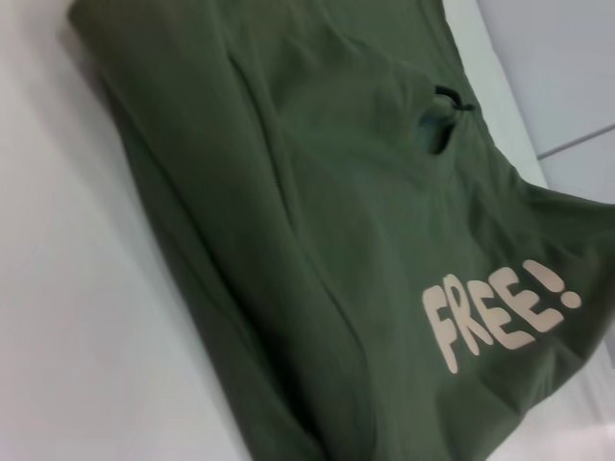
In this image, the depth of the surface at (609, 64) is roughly 832 mm.
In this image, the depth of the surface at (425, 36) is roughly 529 mm.
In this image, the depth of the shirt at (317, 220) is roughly 241 mm.
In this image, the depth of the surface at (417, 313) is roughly 299 mm.
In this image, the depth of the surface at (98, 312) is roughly 148 mm.
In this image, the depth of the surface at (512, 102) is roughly 882 mm.
